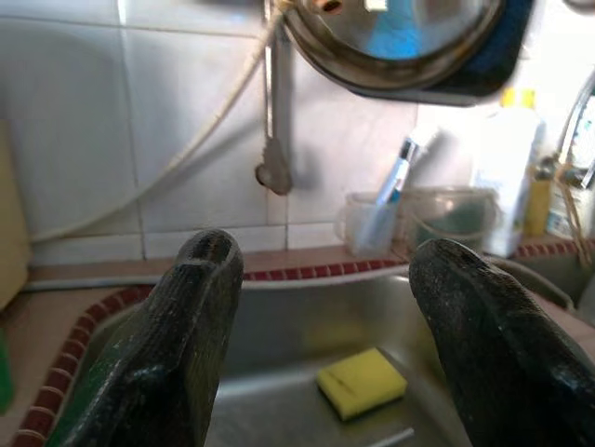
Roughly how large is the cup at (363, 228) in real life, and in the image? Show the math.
Real size ≈ 8.4 cm
Edge pixels: (359, 255), (369, 193)
Size in pixels = √((369 - 359)² + (255 - 193)²) = 63 px
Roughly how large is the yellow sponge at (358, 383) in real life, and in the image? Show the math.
Real size ≈ 9.6 cm
Edge pixels: (327, 397), (394, 368)
Size in pixels = √((394 - 327)² + (397 - 368)²) = 73 px
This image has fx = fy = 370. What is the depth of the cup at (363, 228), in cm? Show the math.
Depth = focal length · real size / size in pixels = 370 · 8.4 / 63 = 49.3 cm
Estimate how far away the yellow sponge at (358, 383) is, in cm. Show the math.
Depth = focal length · real size / size in pixels = 370 · 9.6 / 73 = 48.7 cm
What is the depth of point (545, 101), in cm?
58.2
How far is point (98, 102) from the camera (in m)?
0.41
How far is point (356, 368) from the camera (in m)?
0.48
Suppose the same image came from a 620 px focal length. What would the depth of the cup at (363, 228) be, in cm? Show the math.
Depth = focal length · real size / size in pixels = 620 · 8.4 / 63 = 82.7 cm
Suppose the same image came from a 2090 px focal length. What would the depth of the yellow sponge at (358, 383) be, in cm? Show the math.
Depth = focal length · real size / size in pixels = 2090 · 9.6 / 73 = 274.8 cm
